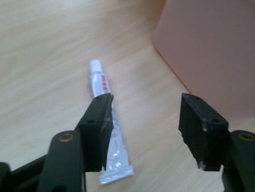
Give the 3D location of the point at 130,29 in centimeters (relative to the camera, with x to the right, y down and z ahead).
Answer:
(0.4, -9.1, 23.5)

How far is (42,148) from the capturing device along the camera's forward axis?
17.5 cm

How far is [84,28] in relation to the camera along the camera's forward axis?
226mm

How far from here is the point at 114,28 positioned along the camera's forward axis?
0.23m

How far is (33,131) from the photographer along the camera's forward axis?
0.18m

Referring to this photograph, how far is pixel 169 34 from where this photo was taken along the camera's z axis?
0.19 meters

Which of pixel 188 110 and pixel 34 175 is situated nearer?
pixel 34 175

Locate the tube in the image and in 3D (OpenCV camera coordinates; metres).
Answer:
[98,80], at (-0.032, -0.017, 0.189)

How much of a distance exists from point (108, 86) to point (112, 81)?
17mm

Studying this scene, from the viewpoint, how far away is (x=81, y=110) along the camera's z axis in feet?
0.63

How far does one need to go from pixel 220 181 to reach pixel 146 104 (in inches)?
4.63

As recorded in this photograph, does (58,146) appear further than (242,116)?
No

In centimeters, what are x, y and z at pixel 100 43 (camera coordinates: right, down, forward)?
(-3.5, -6.7, 22.2)

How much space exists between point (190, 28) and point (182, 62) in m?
0.04

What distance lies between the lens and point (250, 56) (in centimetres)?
12.5

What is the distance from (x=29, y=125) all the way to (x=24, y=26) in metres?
0.12

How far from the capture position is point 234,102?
0.16 m

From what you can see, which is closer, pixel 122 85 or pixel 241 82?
pixel 241 82
